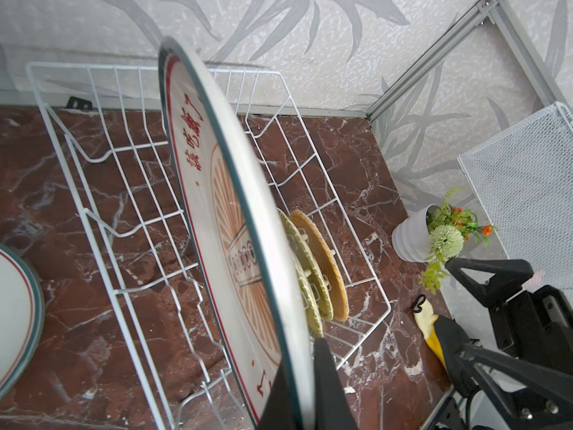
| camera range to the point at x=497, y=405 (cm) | 19 |
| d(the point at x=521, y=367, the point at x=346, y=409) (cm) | 20 |
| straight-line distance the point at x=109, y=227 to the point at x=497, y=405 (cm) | 46 |
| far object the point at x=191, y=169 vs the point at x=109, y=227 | point at x=109, y=227 |
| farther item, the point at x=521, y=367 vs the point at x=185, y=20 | point at x=185, y=20 |
